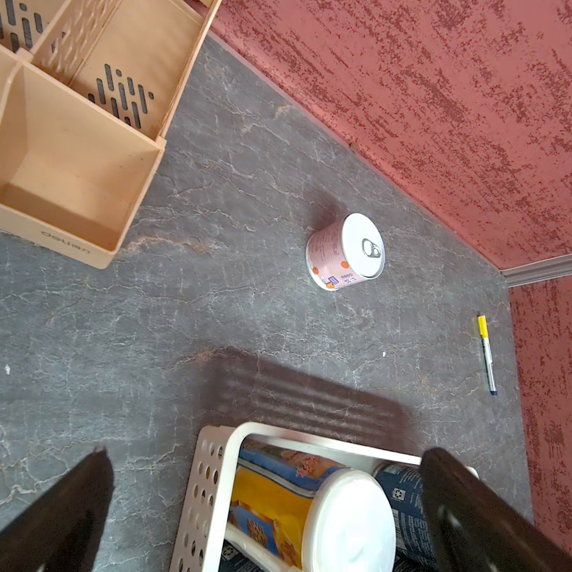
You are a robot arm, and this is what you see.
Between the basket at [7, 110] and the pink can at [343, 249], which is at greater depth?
The pink can

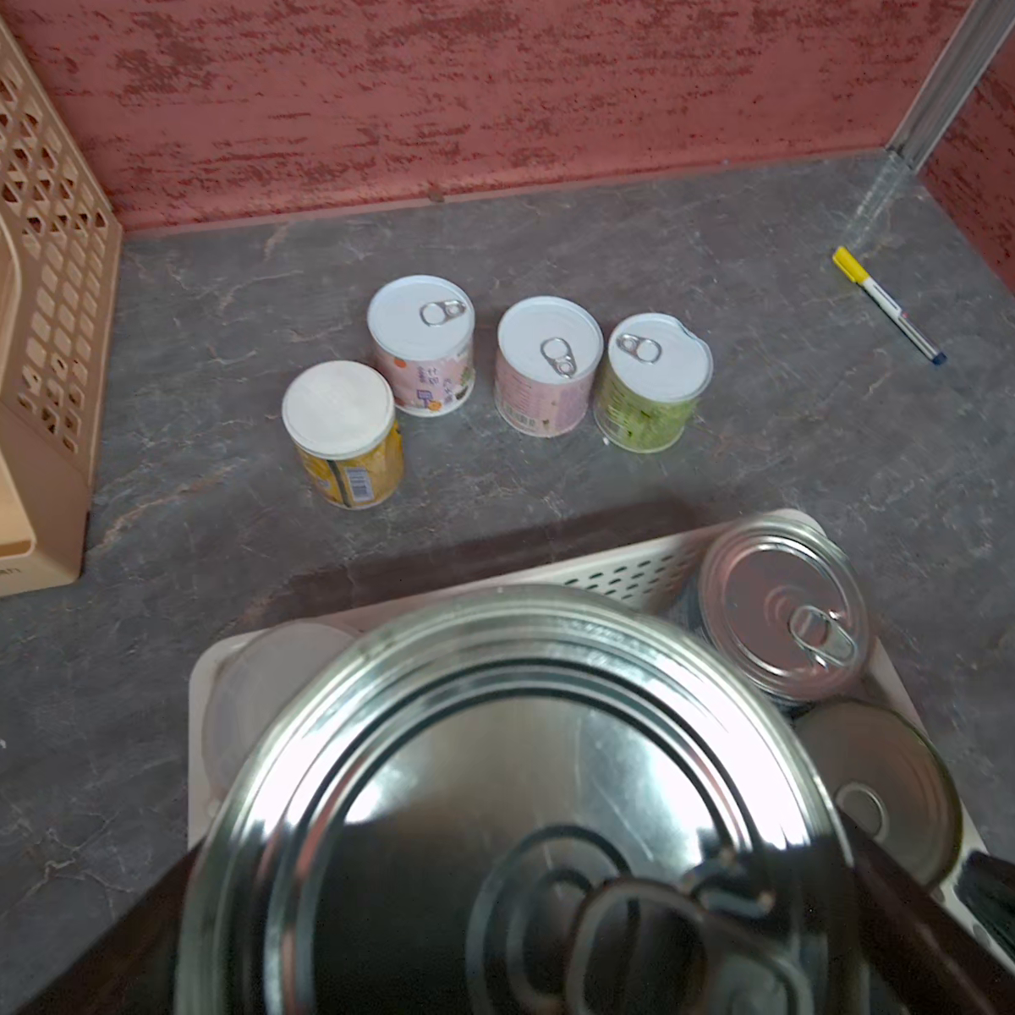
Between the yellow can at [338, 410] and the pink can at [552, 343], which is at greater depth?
The pink can

